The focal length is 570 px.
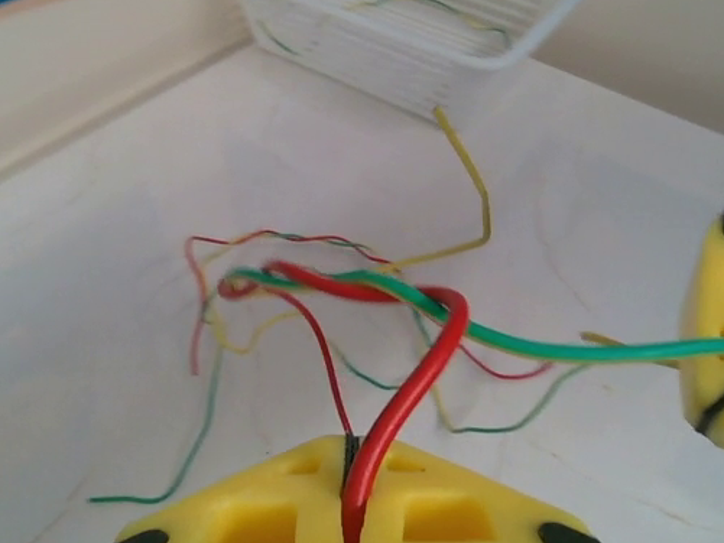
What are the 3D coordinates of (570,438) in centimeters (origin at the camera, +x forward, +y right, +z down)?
(38.5, 13.9, 11.1)

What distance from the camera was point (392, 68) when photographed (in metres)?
0.549

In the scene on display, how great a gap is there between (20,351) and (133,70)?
0.338m

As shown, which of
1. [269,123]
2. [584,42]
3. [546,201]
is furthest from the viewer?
[584,42]

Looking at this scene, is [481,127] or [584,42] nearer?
[481,127]

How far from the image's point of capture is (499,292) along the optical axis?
45.8 cm

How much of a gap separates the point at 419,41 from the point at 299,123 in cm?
15.1

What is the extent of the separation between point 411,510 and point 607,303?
0.429 metres

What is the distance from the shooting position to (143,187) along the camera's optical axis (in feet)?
1.669

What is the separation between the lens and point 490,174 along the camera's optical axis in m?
0.547

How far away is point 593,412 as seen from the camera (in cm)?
39.8

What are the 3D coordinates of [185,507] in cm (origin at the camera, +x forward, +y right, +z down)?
(6.9, -2.2, 2.9)

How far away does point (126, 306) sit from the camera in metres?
0.427

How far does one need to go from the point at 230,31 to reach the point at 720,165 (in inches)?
22.29

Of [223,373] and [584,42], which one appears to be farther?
[584,42]

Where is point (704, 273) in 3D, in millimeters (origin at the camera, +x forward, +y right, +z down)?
(117, 70, 0)

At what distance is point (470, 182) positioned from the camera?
538mm

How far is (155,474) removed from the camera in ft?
1.155

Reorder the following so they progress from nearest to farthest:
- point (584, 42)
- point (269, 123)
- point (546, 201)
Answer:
point (546, 201), point (269, 123), point (584, 42)

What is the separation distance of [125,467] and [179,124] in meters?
0.347

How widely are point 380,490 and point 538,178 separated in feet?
1.690

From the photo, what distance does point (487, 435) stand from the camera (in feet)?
1.255

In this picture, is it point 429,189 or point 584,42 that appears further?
point 584,42
